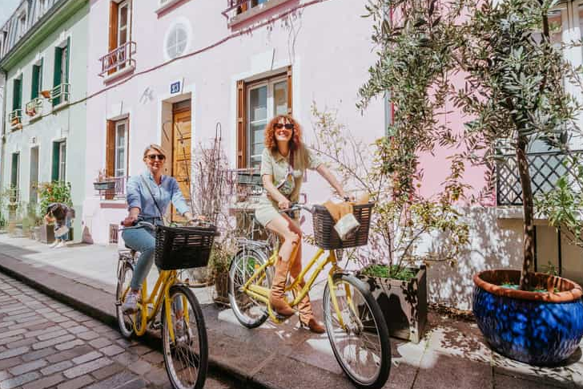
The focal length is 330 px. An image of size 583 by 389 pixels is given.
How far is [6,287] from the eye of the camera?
5.26 m

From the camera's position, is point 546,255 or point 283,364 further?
point 546,255

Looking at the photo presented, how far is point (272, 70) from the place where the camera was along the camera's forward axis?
5.54 meters

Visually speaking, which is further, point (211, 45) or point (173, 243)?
point (211, 45)

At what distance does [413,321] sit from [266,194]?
1738 mm

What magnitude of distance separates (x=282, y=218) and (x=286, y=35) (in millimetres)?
3791

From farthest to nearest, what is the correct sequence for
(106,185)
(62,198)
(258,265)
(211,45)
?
1. (62,198)
2. (106,185)
3. (211,45)
4. (258,265)

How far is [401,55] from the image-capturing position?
2553 millimetres

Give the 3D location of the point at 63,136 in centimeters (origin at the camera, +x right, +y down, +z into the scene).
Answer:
(-715, -181, 1025)

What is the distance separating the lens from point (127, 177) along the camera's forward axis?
804 cm

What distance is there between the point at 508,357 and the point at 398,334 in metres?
0.84

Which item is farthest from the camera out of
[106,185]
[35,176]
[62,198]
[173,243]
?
[35,176]

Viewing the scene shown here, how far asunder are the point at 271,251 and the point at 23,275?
4.85m

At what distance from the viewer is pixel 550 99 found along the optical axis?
2.09 metres

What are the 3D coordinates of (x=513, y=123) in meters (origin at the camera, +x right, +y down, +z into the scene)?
(1.50, -0.48, 2.21)

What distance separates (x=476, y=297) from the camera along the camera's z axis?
2.79 meters

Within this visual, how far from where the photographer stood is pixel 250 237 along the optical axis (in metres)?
4.91

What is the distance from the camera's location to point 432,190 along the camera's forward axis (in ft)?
13.2

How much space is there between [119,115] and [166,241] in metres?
7.51

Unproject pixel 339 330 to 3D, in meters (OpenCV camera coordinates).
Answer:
(0.36, 1.03, 2.49)

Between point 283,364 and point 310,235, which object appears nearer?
point 283,364

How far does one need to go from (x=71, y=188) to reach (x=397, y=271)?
10107mm

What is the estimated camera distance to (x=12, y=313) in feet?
13.3
